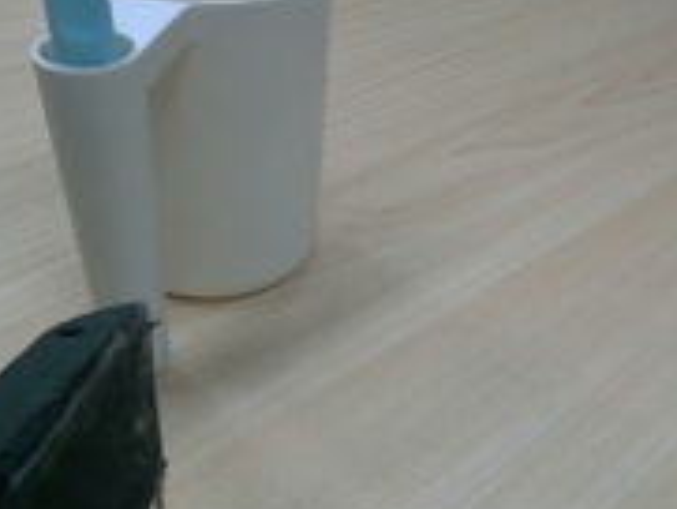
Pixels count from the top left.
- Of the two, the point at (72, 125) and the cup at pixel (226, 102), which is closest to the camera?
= point at (72, 125)
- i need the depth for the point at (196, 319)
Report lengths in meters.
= 0.256
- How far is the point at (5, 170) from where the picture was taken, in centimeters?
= 32.4
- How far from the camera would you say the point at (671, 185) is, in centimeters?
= 33.4
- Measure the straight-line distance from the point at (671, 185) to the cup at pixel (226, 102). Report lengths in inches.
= 8.1
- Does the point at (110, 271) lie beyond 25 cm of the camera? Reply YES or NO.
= NO
